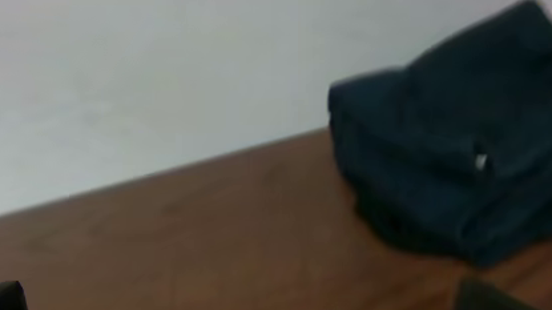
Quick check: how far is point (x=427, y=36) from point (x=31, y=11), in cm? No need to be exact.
52
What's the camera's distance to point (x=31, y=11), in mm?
520
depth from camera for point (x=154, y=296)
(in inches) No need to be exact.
17
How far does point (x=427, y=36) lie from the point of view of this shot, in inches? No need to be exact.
23
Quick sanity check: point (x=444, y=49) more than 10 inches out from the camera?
yes
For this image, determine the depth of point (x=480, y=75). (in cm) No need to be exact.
49
